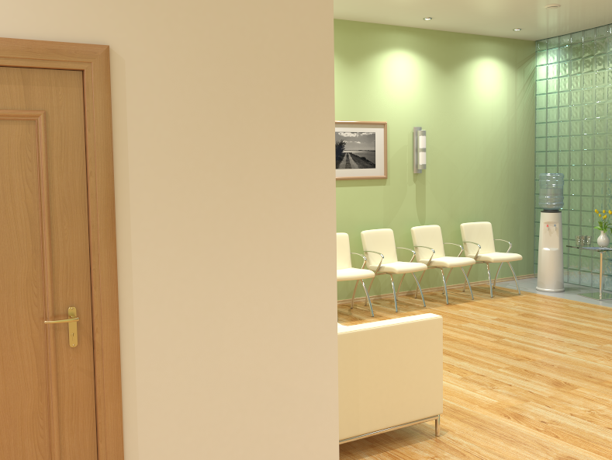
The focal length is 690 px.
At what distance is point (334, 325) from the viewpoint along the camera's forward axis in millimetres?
3234

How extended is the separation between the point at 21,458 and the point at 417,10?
645cm

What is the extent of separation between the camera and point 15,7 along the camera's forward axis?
2.42m

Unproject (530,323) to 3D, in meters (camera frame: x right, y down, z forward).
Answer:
(2.31, 0.96, 7.15)

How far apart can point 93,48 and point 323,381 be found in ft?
5.82

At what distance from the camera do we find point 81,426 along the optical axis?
2.65 meters

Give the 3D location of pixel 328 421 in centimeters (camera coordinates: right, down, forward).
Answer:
(11, 90, 325)

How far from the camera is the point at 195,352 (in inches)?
113

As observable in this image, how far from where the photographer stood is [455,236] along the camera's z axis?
916 cm

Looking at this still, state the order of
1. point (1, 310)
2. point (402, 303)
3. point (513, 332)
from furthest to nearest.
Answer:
point (402, 303), point (513, 332), point (1, 310)

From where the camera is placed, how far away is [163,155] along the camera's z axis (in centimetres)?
274

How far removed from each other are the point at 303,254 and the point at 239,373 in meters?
0.59

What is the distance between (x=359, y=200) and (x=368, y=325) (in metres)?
4.46

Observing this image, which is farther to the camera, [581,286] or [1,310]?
[581,286]

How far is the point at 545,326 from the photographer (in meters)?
7.01

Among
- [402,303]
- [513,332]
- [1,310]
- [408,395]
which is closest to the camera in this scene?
[1,310]

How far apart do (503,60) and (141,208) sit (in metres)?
7.80

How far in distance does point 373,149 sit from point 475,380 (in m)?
3.75

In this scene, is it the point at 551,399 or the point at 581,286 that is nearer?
the point at 551,399

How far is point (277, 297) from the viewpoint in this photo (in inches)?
121

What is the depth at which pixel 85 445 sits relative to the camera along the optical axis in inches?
105

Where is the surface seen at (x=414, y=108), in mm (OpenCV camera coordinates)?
(1365, -1527, 8652)

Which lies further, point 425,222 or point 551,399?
point 425,222
